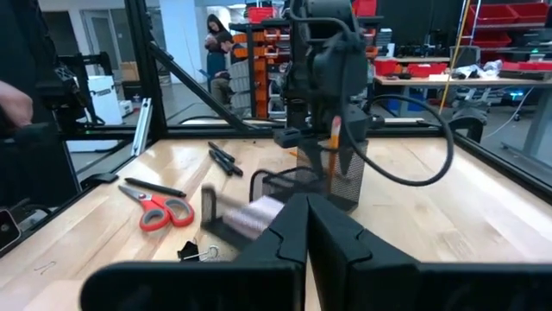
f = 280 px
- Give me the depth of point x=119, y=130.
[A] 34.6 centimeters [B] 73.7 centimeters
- B
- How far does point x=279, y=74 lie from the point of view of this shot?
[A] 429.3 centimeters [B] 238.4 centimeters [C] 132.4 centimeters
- B
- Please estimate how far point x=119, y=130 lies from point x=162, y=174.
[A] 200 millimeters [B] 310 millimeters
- B
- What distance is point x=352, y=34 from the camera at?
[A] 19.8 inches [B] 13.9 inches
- B
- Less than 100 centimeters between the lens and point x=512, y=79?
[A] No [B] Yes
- A
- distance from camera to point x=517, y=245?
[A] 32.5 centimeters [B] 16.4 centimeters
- A
